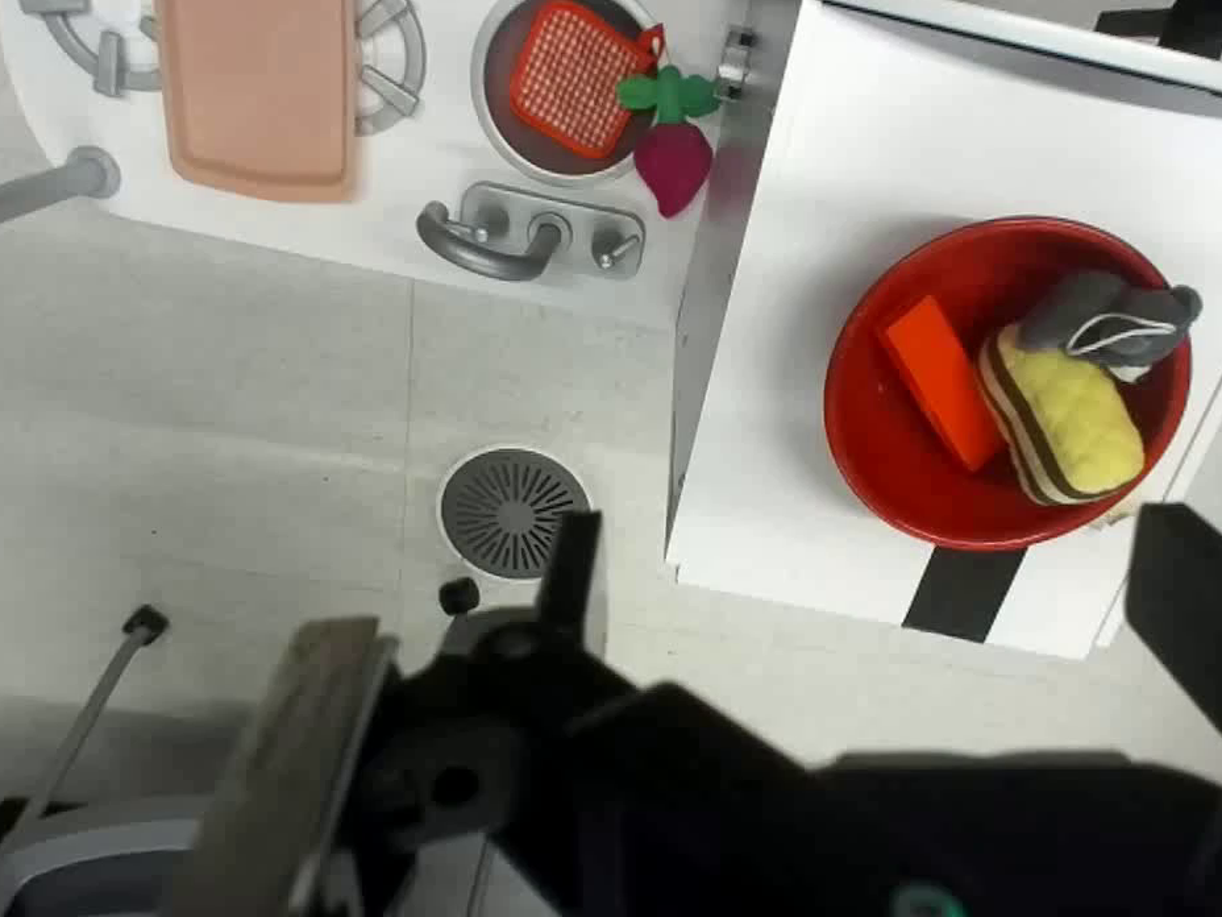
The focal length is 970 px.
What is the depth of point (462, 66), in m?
0.784
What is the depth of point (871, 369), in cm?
46.9
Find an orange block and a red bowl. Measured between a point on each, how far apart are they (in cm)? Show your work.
Orange block: pixel (925, 348), depth ≈ 45.5 cm
Red bowl: pixel (989, 266), depth ≈ 43.6 cm
Difference across the image ≈ 4.3 cm
Depth difference = 45.5 − 43.6 = 1.9 cm
Total distance = √(difference across the image² + depth difference²) = √(4.3² + 1.9²) = 4.7 cm
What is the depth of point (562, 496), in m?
1.483
